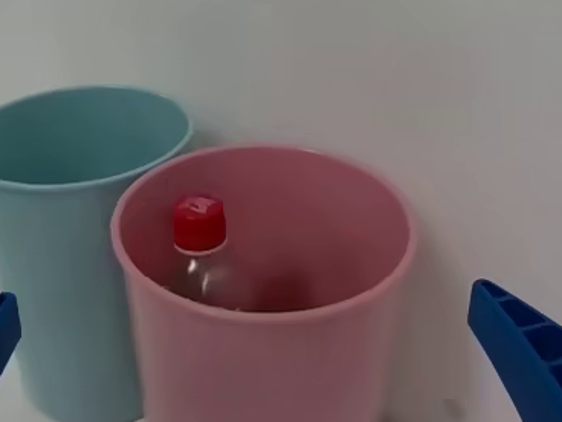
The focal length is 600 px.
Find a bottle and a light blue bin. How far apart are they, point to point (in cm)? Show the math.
Bottle: at (200, 230), depth: about 36.3 cm
Light blue bin: at (45, 188), depth: about 35.8 cm
Offset across the image: about 9.6 cm
Depth offset = 36.3 - 35.8 = 0.5 cm
Total distance = sqrt(offset across the image^2 + depth offset^2) = sqrt(9.6^2 + 0.5^2) = 9.6 cm
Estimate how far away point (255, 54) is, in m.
0.42
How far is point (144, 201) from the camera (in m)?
0.36
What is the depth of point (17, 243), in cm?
38.4
